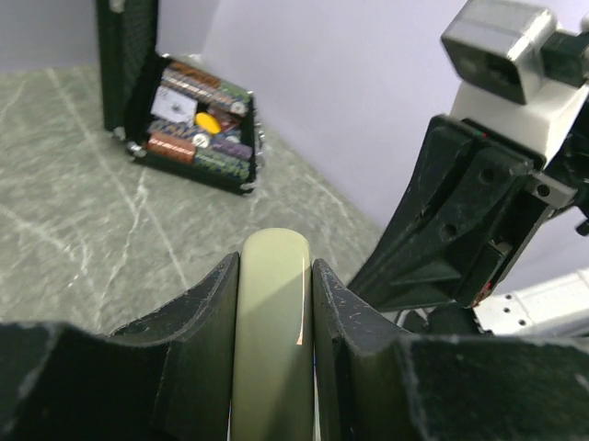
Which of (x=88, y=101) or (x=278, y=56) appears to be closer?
(x=88, y=101)

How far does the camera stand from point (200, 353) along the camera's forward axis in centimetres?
8.1

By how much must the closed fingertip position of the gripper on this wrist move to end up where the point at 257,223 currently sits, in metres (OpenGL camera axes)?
(-0.054, 0.016, -0.455)

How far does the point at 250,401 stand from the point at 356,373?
0.072 metres

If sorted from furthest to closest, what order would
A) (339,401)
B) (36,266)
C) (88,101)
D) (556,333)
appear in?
1. (88,101)
2. (556,333)
3. (36,266)
4. (339,401)

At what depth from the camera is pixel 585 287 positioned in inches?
16.90

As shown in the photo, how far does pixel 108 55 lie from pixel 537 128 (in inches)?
17.44

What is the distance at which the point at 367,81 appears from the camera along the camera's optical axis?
0.698 m

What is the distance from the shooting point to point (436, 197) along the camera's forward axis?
7.67 inches

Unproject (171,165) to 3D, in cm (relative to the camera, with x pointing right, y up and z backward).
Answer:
(-18.9, 8.8, -55.8)

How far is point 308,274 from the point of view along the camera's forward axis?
0.437 ft

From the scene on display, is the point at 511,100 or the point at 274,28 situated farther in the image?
the point at 274,28

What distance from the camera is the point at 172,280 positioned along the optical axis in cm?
46.2

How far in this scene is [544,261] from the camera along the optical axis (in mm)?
683

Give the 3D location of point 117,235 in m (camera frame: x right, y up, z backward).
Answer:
(-0.227, -0.017, -0.462)

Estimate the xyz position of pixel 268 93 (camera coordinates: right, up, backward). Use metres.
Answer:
(-0.057, 0.296, -0.820)

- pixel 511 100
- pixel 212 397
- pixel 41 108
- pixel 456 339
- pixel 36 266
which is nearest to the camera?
pixel 456 339

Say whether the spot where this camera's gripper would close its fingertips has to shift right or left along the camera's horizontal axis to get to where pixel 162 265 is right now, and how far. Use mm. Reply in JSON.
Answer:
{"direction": "left", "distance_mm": 165}

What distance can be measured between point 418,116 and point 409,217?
546 mm

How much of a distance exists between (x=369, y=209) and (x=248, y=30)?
47.3 centimetres

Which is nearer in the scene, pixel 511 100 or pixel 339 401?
pixel 339 401

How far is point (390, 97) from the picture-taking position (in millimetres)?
690

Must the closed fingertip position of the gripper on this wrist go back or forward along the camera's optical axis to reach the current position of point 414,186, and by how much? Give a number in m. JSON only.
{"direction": "forward", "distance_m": 0.053}

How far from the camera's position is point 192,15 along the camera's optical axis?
753 millimetres

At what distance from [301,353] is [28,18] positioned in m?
0.642

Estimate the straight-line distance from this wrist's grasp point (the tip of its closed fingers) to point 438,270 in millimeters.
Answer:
112

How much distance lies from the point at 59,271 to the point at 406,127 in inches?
24.28
